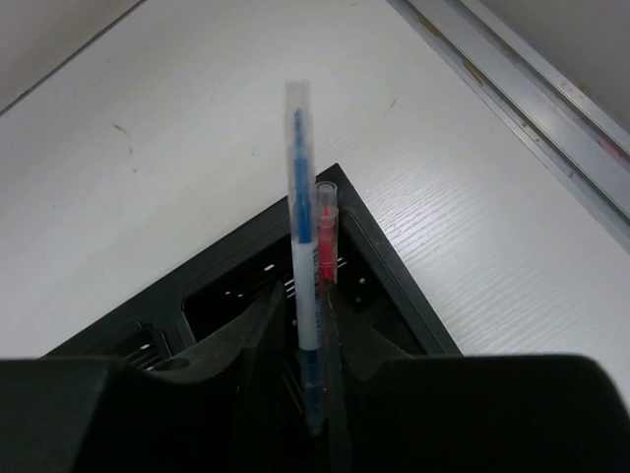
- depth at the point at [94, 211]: 354 millimeters
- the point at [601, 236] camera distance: 239 millimeters
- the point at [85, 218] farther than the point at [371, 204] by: 71 millimeters
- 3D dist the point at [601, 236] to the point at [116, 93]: 427 millimeters
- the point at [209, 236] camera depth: 313 millimeters
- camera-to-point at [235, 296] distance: 171 millimeters
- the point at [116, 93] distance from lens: 382 millimeters
